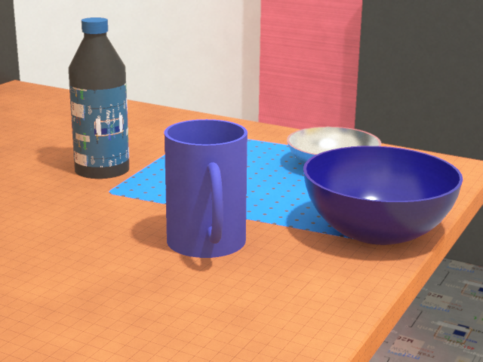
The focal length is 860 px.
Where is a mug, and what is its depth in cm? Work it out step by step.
Position in the image: (206, 187)
Opposite edges: (206, 119), (206, 257)
Span in pixels = 257 − 119 = 138 px
True span ≈ 13.8 cm
Distance from the camera = focal length × true span ÷ span in pixels = 860 × 13.8 ÷ 138 = 86.0 cm
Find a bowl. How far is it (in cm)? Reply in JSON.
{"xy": [381, 183], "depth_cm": 93.1}
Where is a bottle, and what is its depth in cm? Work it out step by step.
Position in the image: (98, 105)
Opposite edges: (94, 17), (101, 178)
Span in pixels = √((101 − 94)² + (178 − 17)²) = 161 px
True span ≈ 18.7 cm
Distance from the camera = focal length × true span ÷ span in pixels = 860 × 18.7 ÷ 161 = 99.9 cm
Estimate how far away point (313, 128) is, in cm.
109.5
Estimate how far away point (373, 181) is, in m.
0.93
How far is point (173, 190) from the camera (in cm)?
81.0
